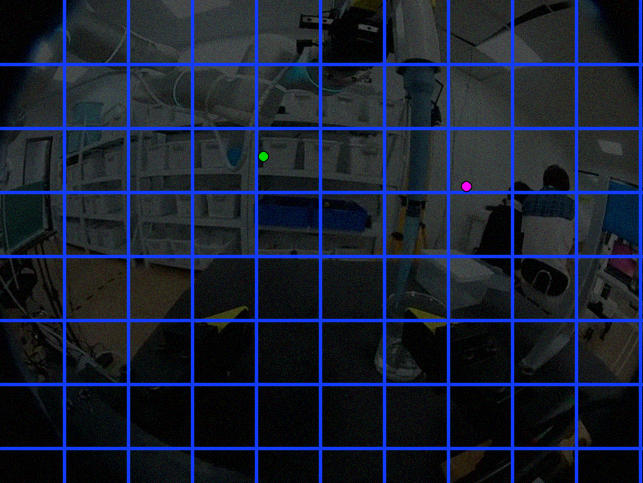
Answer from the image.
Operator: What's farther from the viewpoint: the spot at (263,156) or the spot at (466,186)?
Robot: spot at (466,186)
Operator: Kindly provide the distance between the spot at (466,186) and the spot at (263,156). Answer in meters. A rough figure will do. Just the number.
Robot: 2.3
